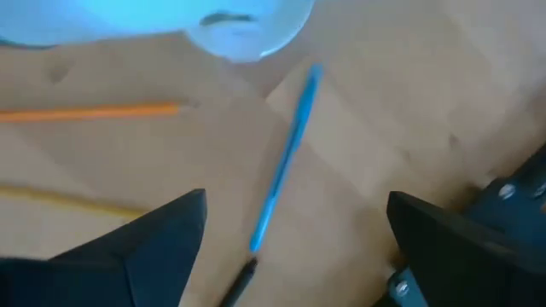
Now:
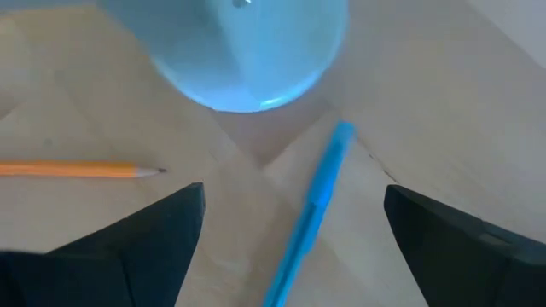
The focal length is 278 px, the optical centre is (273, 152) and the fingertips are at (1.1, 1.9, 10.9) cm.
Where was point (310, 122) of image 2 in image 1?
[293, 64]
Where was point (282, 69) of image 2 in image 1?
[274, 28]
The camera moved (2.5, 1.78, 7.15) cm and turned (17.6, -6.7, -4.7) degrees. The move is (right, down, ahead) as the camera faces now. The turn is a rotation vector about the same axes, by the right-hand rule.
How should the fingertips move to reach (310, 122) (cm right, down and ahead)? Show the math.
Match in image 1: (293, 64)
Lens distortion: small
Without the rotation = (293, 64) rotated by (-17.6, 6.7, 4.7) degrees = (328, 155)
Disparity in y = 155 - 122 = 33 px
Pixels from centre = 155 - 152 = 3 px
Depth = (focal length × move down - pixels from centre × move ahead) / disparity = (278 × 1.78 - 3 × 7.15) / 33 = (494.84 - 21.45) / 33 = 473.39 / 33 = 14.3 cm
Right of the camera = (x - centre x) × depth / focal length = (310 - 273) × 14.3 / 278 = 1.9 cm
Down from the camera = (y - centre y) × depth / focal length = (122 - 152) × 14.3 / 278 = -1.5 cm
From the fingertips = (right, down, depth) - fingertips = (1.9, -1.5, 14.3) - (1.1, 1.9, 10.9) = (0.8, -3.4, 3.4) cm
Is that point where the fingertips would close? no
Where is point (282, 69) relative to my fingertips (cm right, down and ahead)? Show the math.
Match in image 1: (274, 28)
Lens distortion: small
Without the rotation = (274, 28) rotated by (-17.6, 6.7, 4.7) degrees = (312, 122)
Disparity in y = 122 - 69 = 53 px
Pixels from centre = 122 - 152 = -30 px
Depth = (focal length × move down - pixels from centre × move ahead) / disparity = (278 × 1.78 - (-30) × 7.15) / 53 = (494.84 - (-214.5)) / 53 = 709.34 / 53 = 13.4 cm
Right of the camera = (x - centre x) × depth / focal length = (282 - 273) × 13.4 / 278 = 0.4 cm
Down from the camera = (y - centre y) × depth / focal length = (69 - 152) × 13.4 / 278 = -4.0 cm
From the fingertips = (right, down, depth) - fingertips = (0.4, -4.0, 13.4) - (1.1, 1.9, 10.9) = (-0.7, -5.9, 2.5) cm
Is that point where the fingertips would close? no
